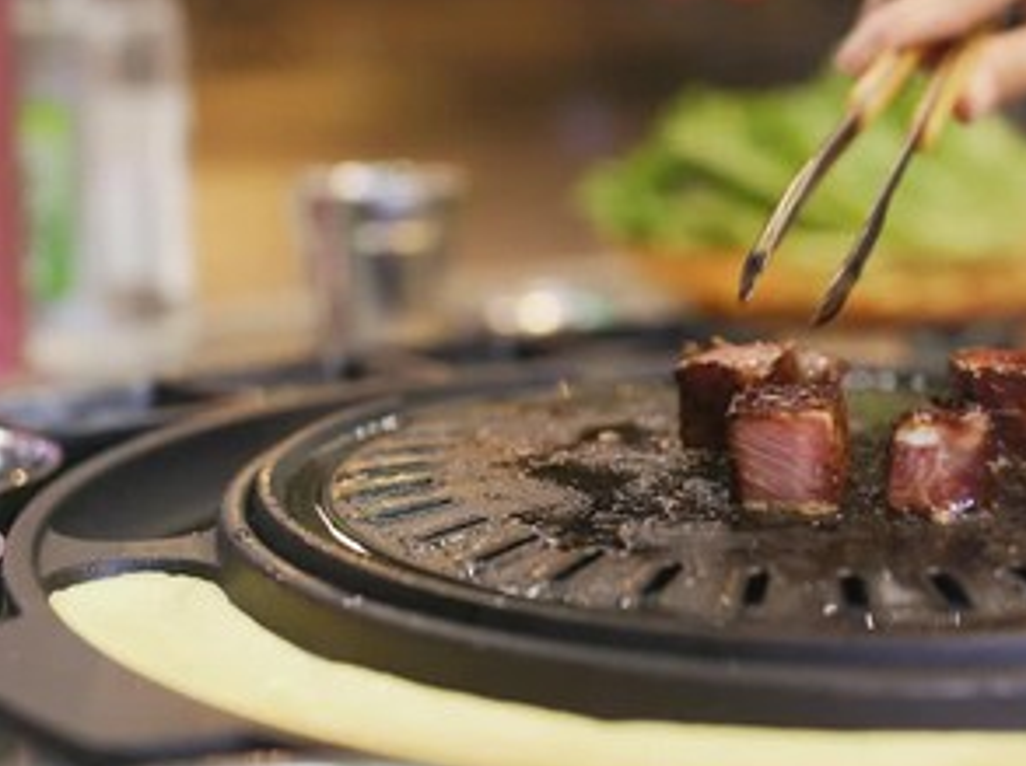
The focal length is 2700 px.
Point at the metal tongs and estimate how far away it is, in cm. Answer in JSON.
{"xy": [849, 131], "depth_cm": 86.1}
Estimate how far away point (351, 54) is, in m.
1.810
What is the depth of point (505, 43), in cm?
192.7
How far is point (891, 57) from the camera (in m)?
0.914
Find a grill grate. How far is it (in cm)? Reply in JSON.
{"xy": [873, 557], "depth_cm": 74.7}
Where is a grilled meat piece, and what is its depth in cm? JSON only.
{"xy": [733, 379], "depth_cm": 82.7}
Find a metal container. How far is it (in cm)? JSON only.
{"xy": [376, 250], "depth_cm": 143.6}
